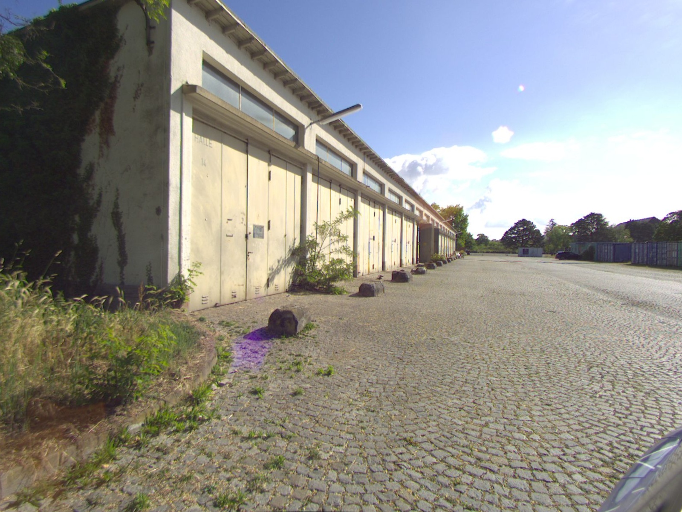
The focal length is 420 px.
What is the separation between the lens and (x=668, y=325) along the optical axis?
30.4 feet

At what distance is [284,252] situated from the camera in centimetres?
1160

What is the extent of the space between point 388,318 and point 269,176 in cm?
488

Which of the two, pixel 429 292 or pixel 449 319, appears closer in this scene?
pixel 449 319

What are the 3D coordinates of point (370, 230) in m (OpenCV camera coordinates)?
(1.44, -1.22, 21.31)

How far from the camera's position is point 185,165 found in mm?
7322

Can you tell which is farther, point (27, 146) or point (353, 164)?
point (353, 164)

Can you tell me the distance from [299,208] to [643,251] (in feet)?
182

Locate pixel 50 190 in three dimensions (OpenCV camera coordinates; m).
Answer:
(-5.50, -1.19, 7.60)

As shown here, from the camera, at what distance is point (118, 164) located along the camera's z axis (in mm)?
7249

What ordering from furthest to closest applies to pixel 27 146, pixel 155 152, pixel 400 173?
pixel 400 173
pixel 27 146
pixel 155 152

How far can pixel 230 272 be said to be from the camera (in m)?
9.02

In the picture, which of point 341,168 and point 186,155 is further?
point 341,168

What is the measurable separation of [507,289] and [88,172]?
1376 centimetres

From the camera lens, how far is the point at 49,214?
7675 millimetres

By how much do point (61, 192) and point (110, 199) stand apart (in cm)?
117

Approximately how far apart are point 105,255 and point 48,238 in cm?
146

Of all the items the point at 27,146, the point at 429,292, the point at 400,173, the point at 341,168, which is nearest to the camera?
the point at 27,146

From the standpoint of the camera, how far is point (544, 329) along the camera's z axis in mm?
7832

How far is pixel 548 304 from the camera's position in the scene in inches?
465

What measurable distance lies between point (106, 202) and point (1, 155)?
9.13 feet

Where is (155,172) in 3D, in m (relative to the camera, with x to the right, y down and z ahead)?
(-3.18, -1.38, 7.02)

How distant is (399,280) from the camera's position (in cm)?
1712
